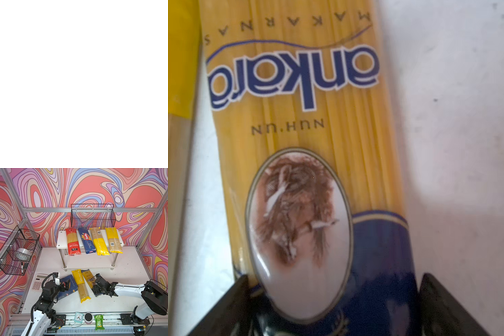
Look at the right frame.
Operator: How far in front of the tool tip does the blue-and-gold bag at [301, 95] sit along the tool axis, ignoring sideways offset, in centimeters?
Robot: 3.0 cm in the pointing direction.
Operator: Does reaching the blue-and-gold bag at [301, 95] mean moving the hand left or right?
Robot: Going by the photo, left.
